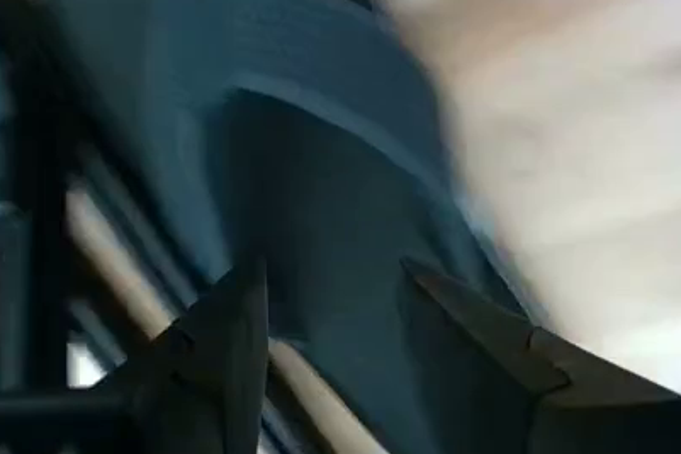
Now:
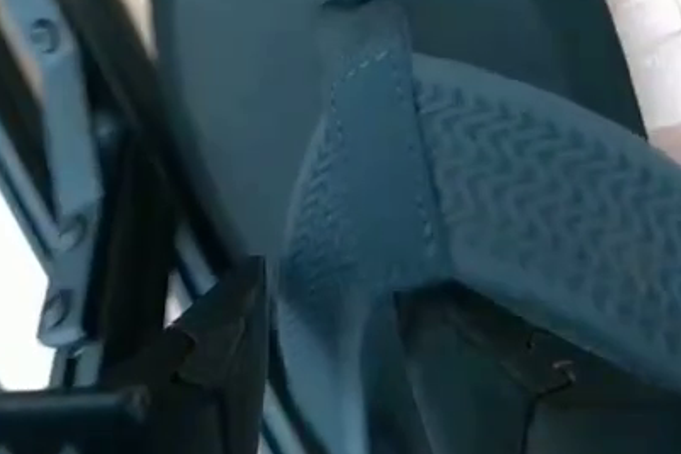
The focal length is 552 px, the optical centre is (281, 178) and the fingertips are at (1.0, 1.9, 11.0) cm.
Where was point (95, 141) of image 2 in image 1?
[3, 73]
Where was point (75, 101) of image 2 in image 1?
out of view
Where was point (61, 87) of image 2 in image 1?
out of view
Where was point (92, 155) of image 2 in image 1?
[2, 83]
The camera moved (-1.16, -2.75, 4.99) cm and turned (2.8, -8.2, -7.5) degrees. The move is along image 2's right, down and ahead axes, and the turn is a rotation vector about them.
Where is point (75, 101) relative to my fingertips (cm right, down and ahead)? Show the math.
In image 1: out of view, so can't triangulate
Estimated depth ≈ 14.2 cm
Right of the camera = (x − centre x) × depth / focal length = (75 − 281) × 14.2 / 552 = -5.3 cm
Down from the camera = (y − centre y) × depth / focal length = (101 − 178) × 14.2 / 552 = -2.0 cm
Offset = (right, down, depth) − fingertips = (-5.3, -2.0, 14.2) − (1.0, 1.9, 11.0) = (-6.3, -3.9, 3.2) cm
If I closed now, would that point be between the fingertips? no
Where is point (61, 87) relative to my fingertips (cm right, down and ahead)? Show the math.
In image 1: out of view, so can't triangulate
Estimated depth ≈ 14.4 cm
Right of the camera = (x − centre x) × depth / focal length = (61 − 281) × 14.4 / 552 = -5.7 cm
Down from the camera = (y − centre y) × depth / focal length = (87 − 178) × 14.4 / 552 = -2.4 cm
Offset = (right, down, depth) − fingertips = (-5.7, -2.4, 14.4) − (1.0, 1.9, 11.0) = (-6.7, -4.3, 3.4) cm
If I closed now, would that point be between the fingertips? no
